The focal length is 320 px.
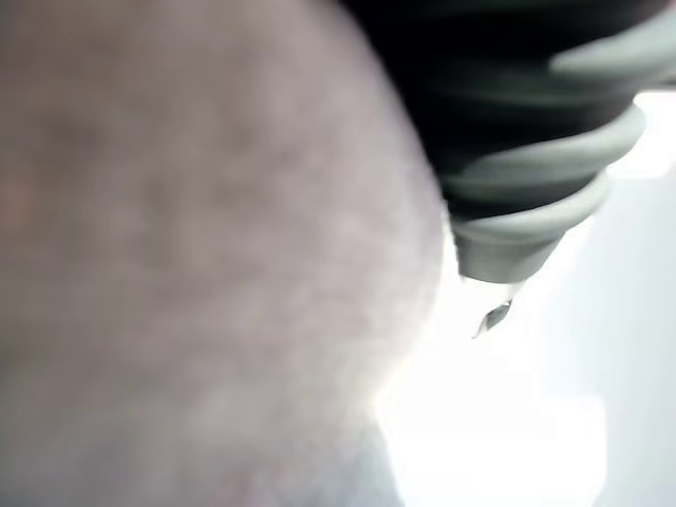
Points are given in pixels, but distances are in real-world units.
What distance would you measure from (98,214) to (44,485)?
0.118ft

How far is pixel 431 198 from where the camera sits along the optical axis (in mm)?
55

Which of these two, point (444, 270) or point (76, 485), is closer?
point (76, 485)

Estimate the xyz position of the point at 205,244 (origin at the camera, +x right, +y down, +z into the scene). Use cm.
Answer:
(-2.5, -0.3, 5.5)

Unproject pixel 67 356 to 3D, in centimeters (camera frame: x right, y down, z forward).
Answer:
(-3.1, 1.0, 3.5)

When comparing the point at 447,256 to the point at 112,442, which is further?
the point at 447,256

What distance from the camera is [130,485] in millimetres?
36

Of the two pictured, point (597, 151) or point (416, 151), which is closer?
point (416, 151)

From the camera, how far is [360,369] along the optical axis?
0.179ft

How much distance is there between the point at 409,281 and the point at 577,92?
5.0 cm

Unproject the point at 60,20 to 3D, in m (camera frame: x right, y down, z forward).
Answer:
(-0.041, -0.035, 0.045)

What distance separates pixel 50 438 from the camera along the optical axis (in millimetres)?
33

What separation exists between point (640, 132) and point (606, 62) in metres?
0.03

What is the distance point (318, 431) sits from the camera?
2.01 inches

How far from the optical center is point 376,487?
83 millimetres

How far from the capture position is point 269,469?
0.05 meters

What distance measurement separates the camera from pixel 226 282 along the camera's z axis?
0.04 metres

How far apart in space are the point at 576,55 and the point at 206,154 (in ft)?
0.22

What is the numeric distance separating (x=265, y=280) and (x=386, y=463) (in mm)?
45

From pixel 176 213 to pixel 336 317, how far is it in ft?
0.10

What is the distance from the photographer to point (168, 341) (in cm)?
3.9
